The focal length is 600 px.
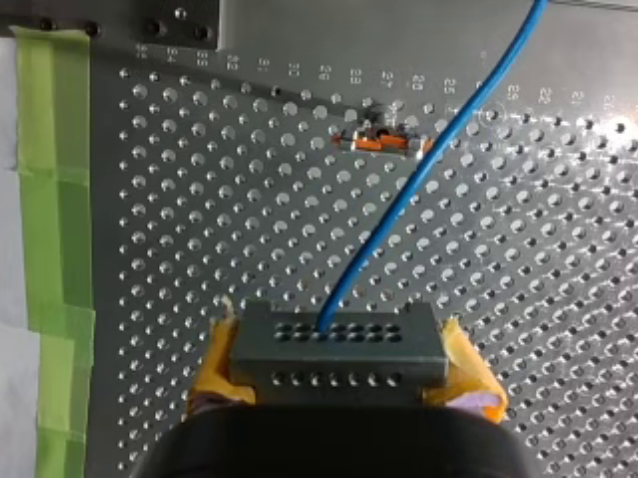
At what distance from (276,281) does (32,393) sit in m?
0.215

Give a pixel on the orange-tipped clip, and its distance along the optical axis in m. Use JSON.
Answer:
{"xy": [383, 142], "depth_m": 0.239}

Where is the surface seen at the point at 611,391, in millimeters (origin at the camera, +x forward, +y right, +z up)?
(430, 212, -111)

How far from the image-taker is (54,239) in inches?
17.12

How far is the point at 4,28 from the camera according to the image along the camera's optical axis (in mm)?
403

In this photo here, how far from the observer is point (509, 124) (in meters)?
0.387

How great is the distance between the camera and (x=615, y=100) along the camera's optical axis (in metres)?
0.378

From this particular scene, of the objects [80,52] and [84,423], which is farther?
[84,423]

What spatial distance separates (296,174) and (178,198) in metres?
0.084

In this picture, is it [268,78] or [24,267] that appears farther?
[24,267]

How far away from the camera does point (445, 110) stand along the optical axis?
0.388 m

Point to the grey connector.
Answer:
(339, 345)

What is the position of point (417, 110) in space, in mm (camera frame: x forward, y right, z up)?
(390, 64, 83)

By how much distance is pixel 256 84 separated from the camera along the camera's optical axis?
395 millimetres

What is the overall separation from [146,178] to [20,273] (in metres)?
0.123

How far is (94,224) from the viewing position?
42.9 cm

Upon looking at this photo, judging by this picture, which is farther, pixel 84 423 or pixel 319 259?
pixel 84 423

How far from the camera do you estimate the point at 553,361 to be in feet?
1.394

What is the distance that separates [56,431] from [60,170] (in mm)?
209
